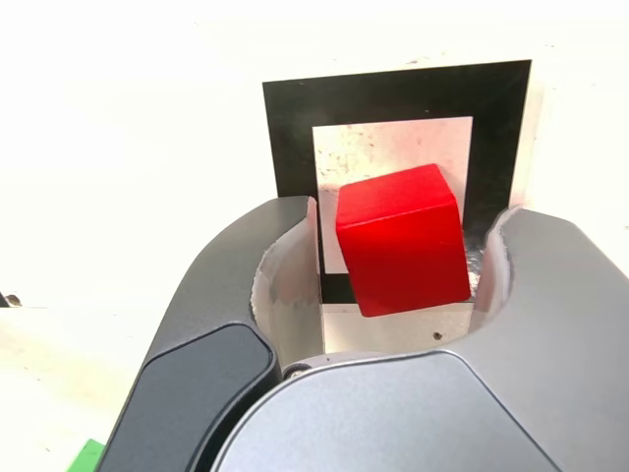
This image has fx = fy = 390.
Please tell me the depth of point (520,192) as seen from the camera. 0.156 m
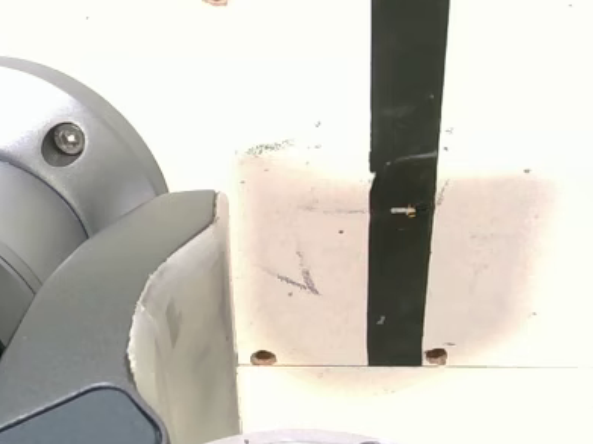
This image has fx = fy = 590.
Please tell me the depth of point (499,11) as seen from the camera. 0.164 m
